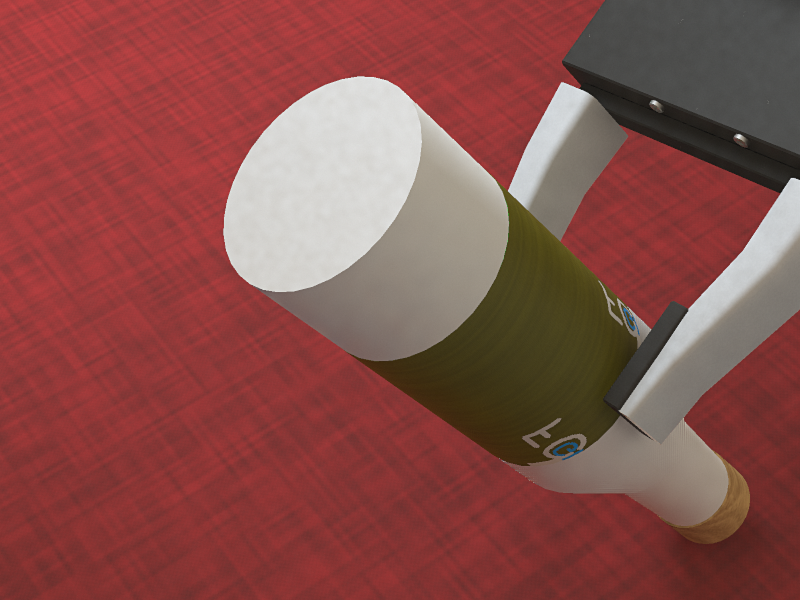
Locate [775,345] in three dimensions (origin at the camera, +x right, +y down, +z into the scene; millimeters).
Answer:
(148, 18, 578)

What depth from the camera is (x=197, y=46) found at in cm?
70.9

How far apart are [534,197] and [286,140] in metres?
0.113

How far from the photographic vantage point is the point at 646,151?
2.136 ft

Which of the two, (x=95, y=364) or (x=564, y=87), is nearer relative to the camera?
(x=564, y=87)

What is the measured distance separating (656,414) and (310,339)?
8.29 inches

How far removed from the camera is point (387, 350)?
36.8cm

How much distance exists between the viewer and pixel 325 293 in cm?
34.4

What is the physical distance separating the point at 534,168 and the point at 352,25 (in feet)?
0.909

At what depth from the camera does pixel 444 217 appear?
13.68 inches

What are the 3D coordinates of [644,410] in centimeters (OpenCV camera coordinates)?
(6.7, 3.0, 40.5)

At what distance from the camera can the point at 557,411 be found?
40.2 cm

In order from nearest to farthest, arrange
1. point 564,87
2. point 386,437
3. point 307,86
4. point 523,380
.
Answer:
point 523,380
point 564,87
point 386,437
point 307,86

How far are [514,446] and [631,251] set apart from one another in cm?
21.8

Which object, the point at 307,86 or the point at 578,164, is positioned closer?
the point at 578,164

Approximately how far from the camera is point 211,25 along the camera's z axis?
2.359 ft

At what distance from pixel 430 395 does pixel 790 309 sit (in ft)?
0.345

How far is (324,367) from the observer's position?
0.580m

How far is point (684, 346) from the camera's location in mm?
402

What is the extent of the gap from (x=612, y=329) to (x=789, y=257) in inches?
2.03

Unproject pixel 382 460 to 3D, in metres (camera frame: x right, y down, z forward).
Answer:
(-0.007, 0.060, 0.550)

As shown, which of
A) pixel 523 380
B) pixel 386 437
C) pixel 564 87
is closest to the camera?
pixel 523 380

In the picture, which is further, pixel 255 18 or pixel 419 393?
pixel 255 18
